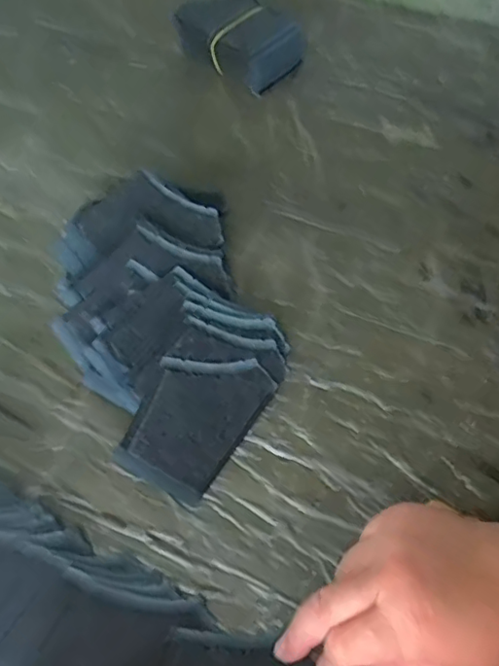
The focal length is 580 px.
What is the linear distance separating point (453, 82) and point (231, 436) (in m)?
0.393

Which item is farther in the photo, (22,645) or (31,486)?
(31,486)

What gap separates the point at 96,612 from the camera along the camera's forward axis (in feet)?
1.117

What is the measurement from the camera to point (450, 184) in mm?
491

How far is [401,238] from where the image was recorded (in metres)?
0.466

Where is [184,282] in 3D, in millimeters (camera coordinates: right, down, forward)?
(-48, -37, 423)

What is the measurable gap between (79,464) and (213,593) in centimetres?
12.2

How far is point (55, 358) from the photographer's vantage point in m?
0.427

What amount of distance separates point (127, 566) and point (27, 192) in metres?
0.326

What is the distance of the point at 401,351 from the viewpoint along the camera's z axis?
422mm

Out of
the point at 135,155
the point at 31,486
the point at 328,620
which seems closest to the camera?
the point at 328,620

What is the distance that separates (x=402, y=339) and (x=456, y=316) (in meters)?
0.045

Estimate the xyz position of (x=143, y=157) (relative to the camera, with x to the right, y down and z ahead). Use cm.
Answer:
(-9.6, -15.9, 51.9)

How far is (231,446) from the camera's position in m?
0.390

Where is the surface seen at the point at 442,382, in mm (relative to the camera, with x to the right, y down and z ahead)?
(133, 34, 407)

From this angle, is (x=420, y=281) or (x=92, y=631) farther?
(x=420, y=281)

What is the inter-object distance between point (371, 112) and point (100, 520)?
16.42 inches

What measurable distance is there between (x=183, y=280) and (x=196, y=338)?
47 millimetres

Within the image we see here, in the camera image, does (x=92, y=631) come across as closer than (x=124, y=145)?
Yes

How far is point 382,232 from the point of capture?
469 millimetres

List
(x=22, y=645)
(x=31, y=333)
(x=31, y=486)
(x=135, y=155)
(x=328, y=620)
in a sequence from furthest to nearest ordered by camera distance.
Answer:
(x=135, y=155)
(x=31, y=333)
(x=31, y=486)
(x=22, y=645)
(x=328, y=620)

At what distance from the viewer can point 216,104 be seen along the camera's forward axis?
1.781ft

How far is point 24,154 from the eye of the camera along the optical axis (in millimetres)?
520
